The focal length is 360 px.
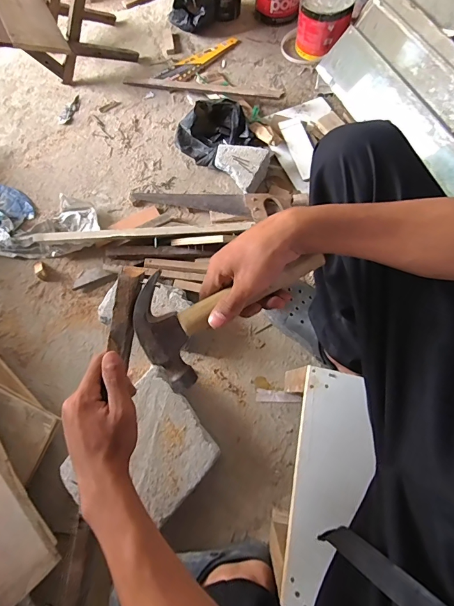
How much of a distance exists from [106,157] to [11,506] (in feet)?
2.586

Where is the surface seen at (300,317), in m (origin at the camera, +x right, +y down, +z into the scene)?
(0.145, 0.020, 0.748)

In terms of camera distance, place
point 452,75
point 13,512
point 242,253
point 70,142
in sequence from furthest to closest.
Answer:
point 70,142, point 452,75, point 13,512, point 242,253

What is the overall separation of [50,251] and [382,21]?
3.355 feet

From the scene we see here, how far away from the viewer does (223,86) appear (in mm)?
955

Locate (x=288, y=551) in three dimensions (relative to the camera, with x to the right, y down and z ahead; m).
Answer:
(0.076, 0.312, 0.540)

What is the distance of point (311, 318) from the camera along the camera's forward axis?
0.713 meters

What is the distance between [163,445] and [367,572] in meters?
0.396

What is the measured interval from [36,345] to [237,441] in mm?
481

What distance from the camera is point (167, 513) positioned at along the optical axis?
68.2 centimetres

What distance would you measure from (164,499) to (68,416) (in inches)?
14.46

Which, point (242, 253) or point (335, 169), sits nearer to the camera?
point (242, 253)

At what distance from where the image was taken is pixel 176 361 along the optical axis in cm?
39.5

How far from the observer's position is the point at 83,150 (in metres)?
0.944

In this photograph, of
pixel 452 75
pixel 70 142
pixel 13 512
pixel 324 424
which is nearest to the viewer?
pixel 324 424

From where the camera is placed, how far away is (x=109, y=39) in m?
1.027

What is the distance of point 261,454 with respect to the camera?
2.515 feet

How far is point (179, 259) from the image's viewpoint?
0.833 metres

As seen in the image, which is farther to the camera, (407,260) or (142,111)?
(142,111)

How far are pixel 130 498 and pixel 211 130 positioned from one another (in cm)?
87.6

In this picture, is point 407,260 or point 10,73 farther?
point 10,73

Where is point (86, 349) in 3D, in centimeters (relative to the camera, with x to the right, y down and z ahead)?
(-31.4, 9.2, 81.4)

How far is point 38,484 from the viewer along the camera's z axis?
73.6 cm
